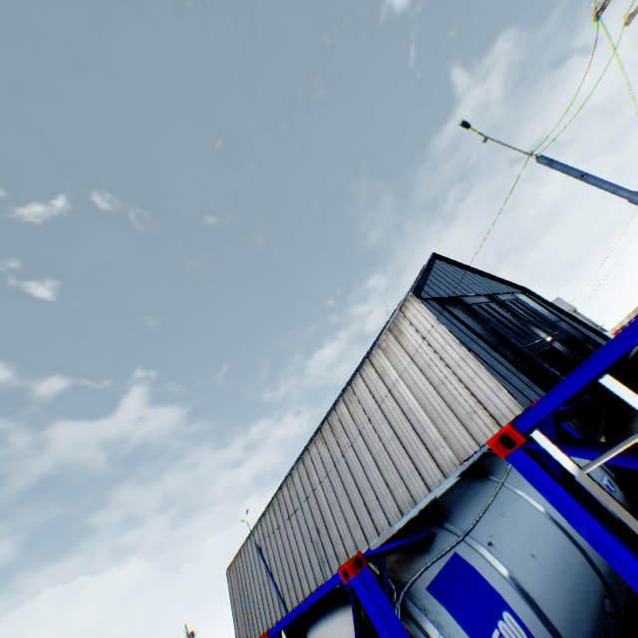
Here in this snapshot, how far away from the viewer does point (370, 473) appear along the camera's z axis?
21.6m

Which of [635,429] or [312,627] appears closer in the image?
[635,429]

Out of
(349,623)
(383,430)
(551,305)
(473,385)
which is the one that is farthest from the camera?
(551,305)

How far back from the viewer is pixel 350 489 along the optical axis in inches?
914

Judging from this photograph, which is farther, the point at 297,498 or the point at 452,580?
the point at 297,498

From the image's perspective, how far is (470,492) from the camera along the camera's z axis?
17.1 ft

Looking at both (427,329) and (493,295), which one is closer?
(427,329)

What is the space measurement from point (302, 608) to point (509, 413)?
13.6 metres

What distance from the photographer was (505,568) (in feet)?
13.1

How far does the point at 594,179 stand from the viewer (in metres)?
8.91

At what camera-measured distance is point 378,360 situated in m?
21.7

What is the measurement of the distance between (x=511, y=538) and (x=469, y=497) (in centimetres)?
74

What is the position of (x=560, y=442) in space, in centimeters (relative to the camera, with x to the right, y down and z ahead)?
(145, 74, 191)

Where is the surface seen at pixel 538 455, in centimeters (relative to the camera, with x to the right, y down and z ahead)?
(137, 85, 199)

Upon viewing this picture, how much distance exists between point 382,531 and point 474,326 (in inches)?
577

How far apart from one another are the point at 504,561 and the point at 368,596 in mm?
2154

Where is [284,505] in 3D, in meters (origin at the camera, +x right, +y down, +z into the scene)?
(-3.39, 18.42, 31.44)

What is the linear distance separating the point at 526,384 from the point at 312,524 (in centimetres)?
2084

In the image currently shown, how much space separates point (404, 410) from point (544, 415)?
18.7m

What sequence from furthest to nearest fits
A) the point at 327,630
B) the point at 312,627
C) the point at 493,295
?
the point at 493,295 > the point at 312,627 > the point at 327,630

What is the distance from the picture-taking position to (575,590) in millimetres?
4160

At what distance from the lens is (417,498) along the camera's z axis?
1822cm

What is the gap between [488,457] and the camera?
21.1ft
